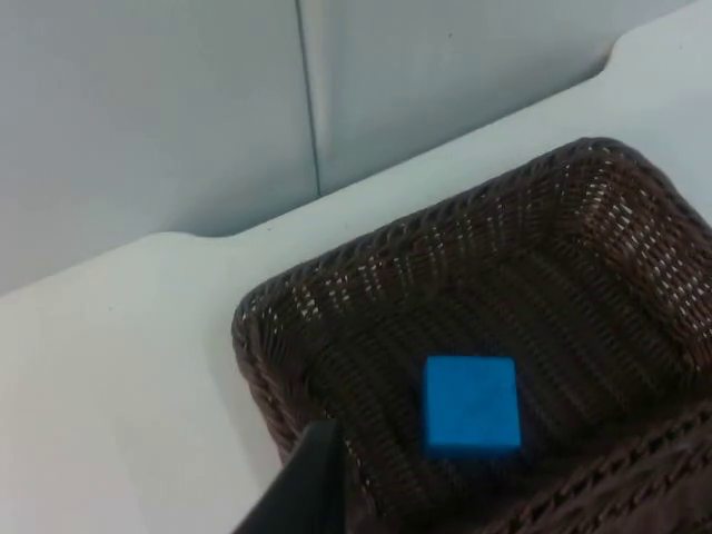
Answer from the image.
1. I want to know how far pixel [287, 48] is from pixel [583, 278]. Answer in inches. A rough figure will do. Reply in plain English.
Pixel [287, 48] and pixel [583, 278] sit about 10 inches from each other.
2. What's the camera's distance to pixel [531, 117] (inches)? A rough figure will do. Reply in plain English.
Measured from the camera, pixel [531, 117] is 22 inches away.
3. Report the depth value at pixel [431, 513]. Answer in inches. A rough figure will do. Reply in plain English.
Relative to the camera, pixel [431, 513] sits at a depth of 16 inches.
